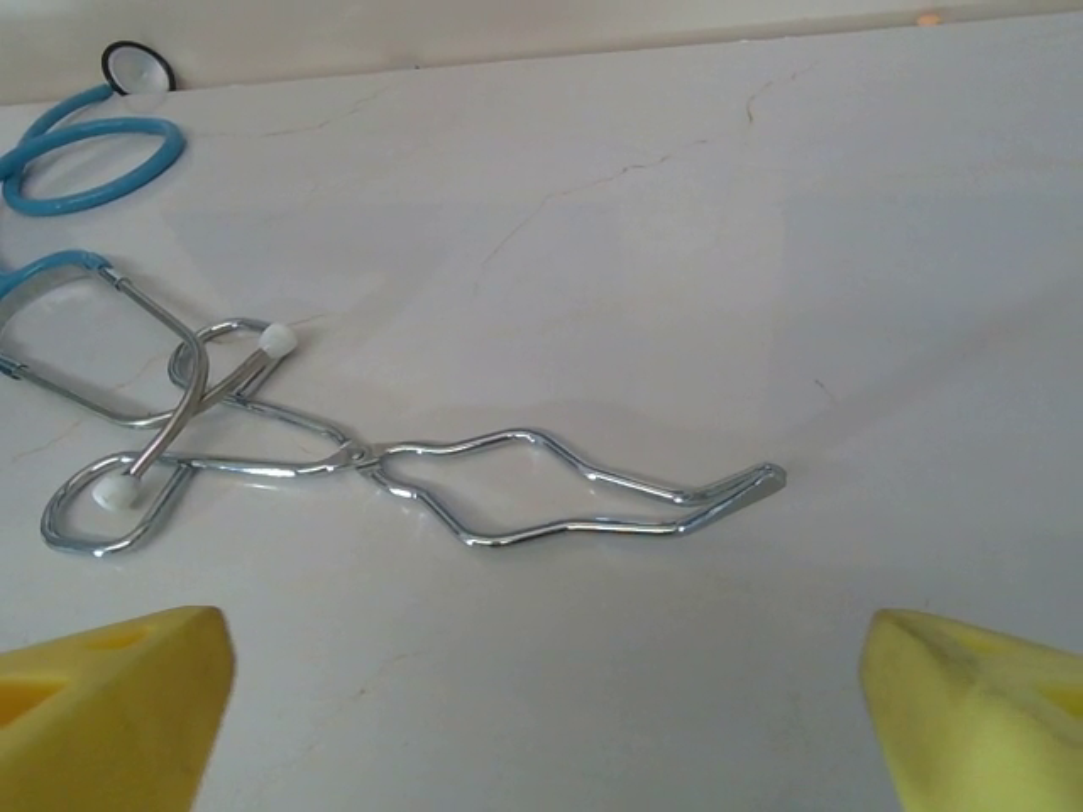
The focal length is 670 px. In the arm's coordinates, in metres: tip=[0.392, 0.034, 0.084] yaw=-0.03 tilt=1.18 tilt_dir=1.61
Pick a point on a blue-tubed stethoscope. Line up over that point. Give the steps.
Blue-tubed stethoscope: pixel (73, 205)
Where the gripper would land: (596, 761)
Error right in the picture ~ -0.268 m
Error up in the picture ~ 0.274 m
Picture right, in the arm's axes = (cos(yaw), sin(yaw)) = (cos(-0.03), sin(-0.03)) = (1.000, -0.030)
Picture up, in the arm's axes = (-sin(yaw), cos(yaw)) = (0.030, 1.000)
Move = error right * picture right + error up * picture up = -0.268 * (1.000, -0.030) + 0.274 * (0.030, 1.000) = (-0.260, 0.282) m
Target = tip + move = (0.392, 0.034) + (-0.260, 0.282) = (0.132, 0.316) m
Length of the move = sqrt((-0.260)**2 + 0.282**2) = 0.384 m
Already lined up (within 0.02 m)? 0.384 >= 0.02, so no
